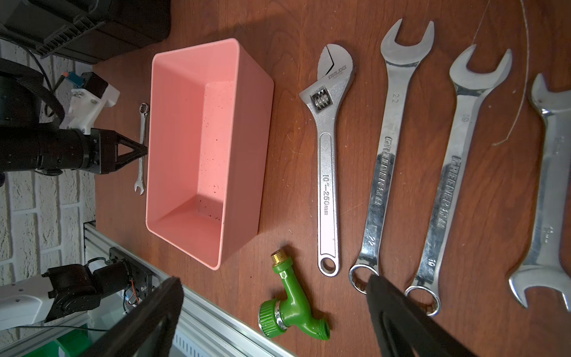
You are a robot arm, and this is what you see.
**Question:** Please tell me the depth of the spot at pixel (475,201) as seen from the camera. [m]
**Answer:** 0.171

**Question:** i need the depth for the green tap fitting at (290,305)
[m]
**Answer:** 0.246

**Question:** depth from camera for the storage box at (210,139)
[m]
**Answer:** 0.329

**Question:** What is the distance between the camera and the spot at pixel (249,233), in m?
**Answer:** 0.271

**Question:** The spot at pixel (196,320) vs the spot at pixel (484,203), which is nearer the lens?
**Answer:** spot at pixel (484,203)

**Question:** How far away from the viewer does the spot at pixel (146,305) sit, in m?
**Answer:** 0.071

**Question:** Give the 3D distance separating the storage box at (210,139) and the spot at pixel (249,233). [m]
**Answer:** 0.159

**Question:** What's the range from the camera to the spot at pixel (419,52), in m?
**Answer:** 0.180

